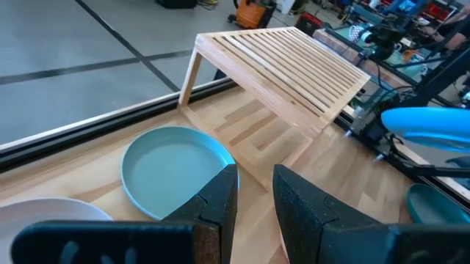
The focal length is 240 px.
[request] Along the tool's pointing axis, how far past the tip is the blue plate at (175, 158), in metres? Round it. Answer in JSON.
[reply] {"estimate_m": 0.28}
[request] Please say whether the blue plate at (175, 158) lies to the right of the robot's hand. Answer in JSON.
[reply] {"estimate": false}
